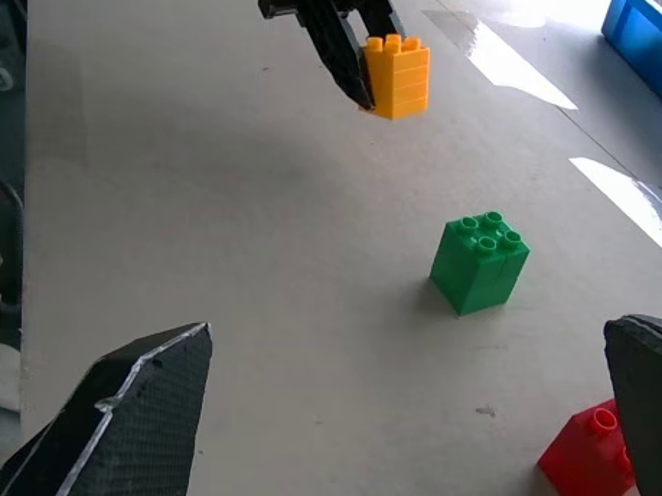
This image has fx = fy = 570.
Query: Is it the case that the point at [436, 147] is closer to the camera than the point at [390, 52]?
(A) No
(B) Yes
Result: (A) No
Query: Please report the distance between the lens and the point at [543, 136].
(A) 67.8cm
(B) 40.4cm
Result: (B) 40.4cm
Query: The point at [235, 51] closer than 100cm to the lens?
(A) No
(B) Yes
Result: (B) Yes
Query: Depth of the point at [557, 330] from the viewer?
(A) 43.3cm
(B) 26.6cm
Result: (B) 26.6cm
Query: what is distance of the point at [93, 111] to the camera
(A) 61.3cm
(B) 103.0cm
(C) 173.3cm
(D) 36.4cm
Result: (D) 36.4cm
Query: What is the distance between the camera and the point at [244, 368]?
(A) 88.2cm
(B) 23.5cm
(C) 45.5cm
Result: (B) 23.5cm
